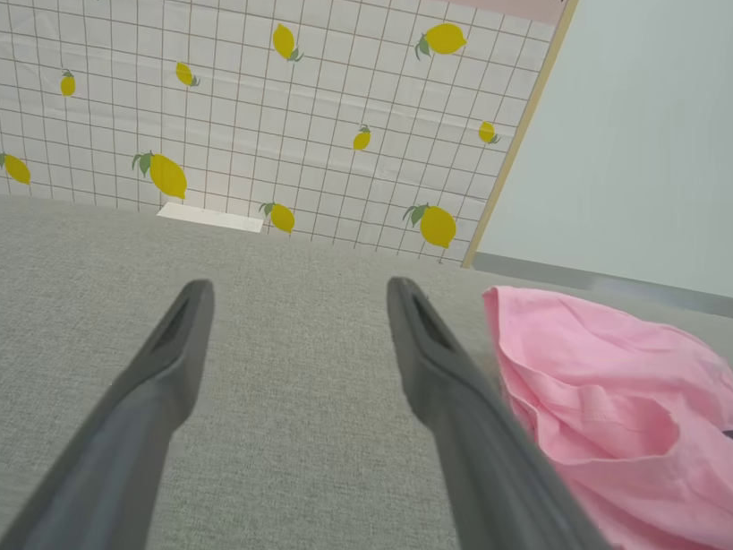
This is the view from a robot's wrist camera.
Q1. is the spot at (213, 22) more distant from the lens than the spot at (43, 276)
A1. Yes.

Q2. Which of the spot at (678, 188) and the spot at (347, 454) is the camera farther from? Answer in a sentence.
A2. The spot at (678, 188) is deeper.

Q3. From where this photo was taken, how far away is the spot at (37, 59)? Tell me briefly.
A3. Close to 710 mm.

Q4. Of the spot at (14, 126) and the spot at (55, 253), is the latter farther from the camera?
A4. No.

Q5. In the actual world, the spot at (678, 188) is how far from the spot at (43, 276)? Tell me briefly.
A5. About 1281 mm apart.

